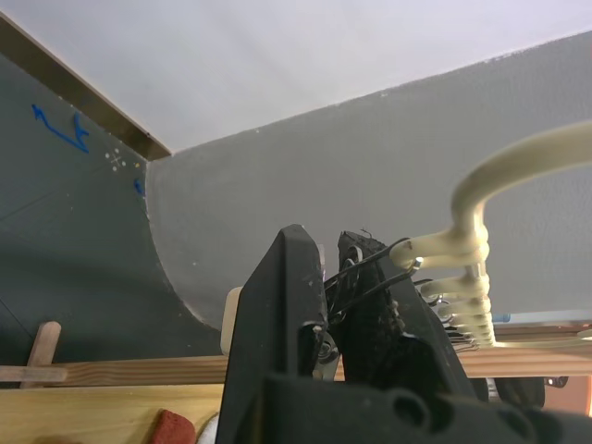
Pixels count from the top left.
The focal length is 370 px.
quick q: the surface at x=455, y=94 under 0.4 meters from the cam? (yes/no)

No

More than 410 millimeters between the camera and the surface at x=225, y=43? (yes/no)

Yes

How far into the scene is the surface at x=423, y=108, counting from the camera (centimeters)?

Around 74.6 centimeters

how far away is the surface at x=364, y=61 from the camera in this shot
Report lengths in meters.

Around 0.732 meters

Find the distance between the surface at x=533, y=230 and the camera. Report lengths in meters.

Around 0.647 meters

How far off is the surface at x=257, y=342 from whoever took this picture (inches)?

Around 2.6 inches

